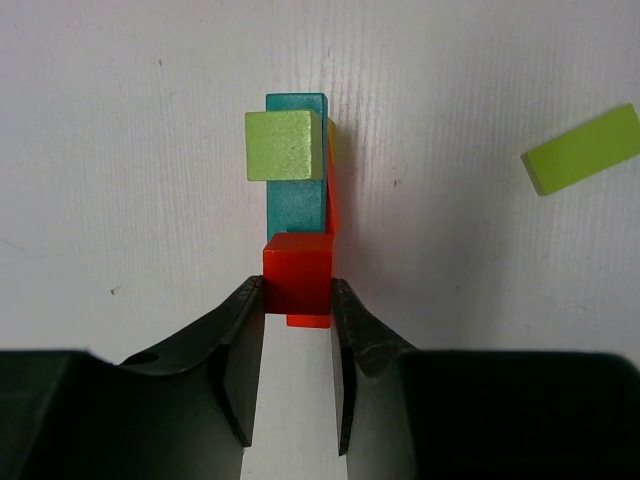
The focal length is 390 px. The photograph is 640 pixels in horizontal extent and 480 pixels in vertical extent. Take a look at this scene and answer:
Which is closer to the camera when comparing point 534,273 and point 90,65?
point 534,273

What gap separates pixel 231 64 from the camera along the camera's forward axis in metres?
0.23

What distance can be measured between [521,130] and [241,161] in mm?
156

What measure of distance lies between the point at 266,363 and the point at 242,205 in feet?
0.34

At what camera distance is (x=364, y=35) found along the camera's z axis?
21.2 cm

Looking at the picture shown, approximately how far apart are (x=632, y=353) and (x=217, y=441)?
0.780 ft

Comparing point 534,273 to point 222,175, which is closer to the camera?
point 534,273

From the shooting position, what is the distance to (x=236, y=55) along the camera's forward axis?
22.6 centimetres

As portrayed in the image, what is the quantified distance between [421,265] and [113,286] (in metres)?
0.20

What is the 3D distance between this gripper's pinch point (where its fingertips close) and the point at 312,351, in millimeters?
110

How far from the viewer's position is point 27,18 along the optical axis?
0.808 feet

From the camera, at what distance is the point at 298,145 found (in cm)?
14.2

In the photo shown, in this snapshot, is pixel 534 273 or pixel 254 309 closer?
pixel 254 309

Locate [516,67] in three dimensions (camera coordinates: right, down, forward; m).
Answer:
(0.105, -0.091, 0.201)

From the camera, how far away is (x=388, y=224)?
22.6 centimetres

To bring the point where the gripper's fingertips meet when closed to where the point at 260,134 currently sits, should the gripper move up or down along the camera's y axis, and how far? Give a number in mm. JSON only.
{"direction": "up", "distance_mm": 57}

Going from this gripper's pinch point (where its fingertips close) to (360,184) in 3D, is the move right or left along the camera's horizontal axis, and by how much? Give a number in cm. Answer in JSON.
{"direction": "right", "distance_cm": 3.3}

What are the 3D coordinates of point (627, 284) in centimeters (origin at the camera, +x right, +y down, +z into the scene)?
(16.8, 2.2, 20.7)

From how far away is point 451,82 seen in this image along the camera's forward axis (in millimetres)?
208

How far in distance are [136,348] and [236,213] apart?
0.12 m

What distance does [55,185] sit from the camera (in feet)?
0.86

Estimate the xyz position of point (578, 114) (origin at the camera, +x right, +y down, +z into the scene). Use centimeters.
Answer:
(13.6, -6.6, 19.9)

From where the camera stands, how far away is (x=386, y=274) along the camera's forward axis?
0.23 metres

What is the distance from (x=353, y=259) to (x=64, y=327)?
8.43 inches

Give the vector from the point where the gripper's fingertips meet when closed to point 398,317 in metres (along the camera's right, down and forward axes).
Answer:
(0.056, 0.027, 0.084)

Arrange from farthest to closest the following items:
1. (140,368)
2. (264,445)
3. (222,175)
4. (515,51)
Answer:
(264,445)
(222,175)
(515,51)
(140,368)

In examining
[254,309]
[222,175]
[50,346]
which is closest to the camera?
[254,309]
